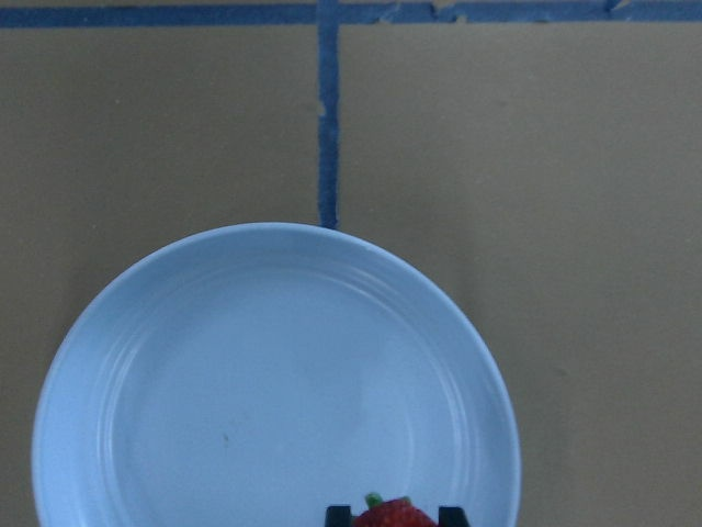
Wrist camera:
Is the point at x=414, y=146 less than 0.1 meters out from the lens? no
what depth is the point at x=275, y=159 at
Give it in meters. 0.234 meters
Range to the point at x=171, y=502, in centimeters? 23.0 centimeters
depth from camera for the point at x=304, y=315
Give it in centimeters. 23.0 centimeters
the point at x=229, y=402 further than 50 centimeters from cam no
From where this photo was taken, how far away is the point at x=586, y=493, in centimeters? 23.1 centimeters
